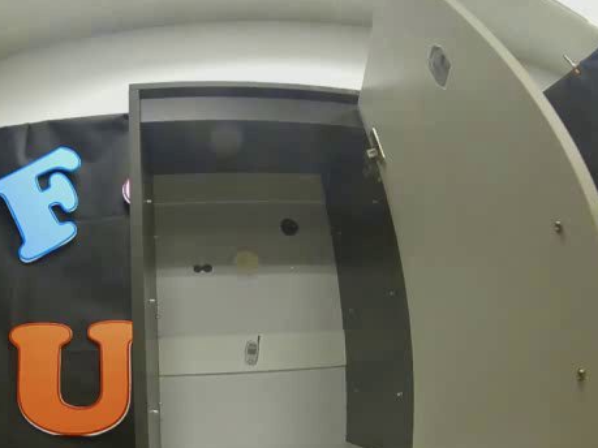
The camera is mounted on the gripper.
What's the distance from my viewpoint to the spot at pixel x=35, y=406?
About 66.0 cm.
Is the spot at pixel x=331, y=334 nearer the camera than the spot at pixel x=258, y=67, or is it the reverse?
The spot at pixel x=331, y=334.
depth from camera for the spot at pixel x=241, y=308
About 71.4 cm.
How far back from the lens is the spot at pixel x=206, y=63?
About 187.3 cm.
